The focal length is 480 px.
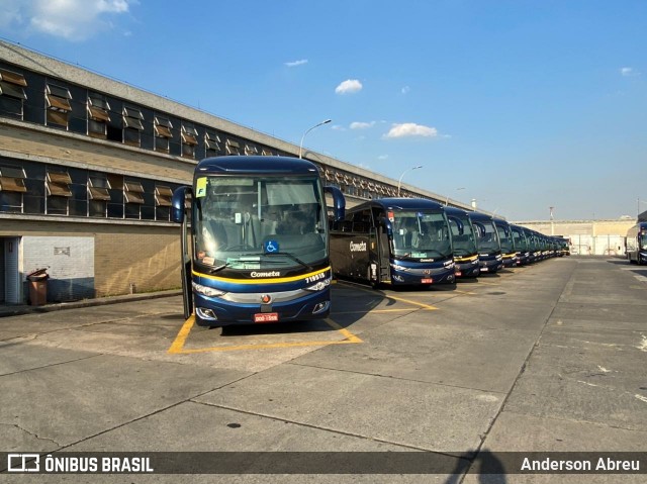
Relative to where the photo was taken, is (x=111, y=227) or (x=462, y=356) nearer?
(x=462, y=356)

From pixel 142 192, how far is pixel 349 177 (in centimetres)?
2714

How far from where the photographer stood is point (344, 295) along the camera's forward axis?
56.6 feet

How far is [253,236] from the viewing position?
29.7ft

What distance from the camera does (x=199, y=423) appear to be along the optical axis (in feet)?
15.3

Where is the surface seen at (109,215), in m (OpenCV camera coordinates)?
(-9.48, -1.17, 21.20)

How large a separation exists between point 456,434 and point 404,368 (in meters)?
2.38

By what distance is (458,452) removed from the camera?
394cm

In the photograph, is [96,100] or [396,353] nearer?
[396,353]

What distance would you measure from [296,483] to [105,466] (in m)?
1.59

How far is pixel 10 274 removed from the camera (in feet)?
58.8

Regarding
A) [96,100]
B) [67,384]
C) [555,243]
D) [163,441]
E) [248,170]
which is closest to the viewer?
[163,441]

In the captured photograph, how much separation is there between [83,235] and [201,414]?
1745cm

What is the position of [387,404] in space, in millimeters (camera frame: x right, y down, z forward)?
(687, 1742, 5117)

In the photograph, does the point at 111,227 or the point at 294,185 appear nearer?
the point at 294,185

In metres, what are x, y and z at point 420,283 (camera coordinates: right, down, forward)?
(3.46, 1.49, 17.14)

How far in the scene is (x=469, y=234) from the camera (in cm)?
2295

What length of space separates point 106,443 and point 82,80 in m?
19.7

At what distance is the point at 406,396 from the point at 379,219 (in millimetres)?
13149

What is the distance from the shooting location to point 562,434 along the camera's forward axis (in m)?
4.27

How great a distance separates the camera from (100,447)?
13.7 feet

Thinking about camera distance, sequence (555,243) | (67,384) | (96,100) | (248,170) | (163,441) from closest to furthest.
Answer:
(163,441), (67,384), (248,170), (96,100), (555,243)

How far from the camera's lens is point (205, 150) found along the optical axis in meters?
27.4
